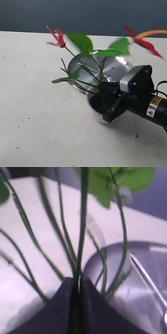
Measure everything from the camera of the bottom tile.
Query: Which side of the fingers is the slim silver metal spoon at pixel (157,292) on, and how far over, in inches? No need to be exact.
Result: For the slim silver metal spoon at pixel (157,292): 5 inches to the right.
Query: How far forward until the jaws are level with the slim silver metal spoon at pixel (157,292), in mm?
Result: 128 millimeters from the fingertips.
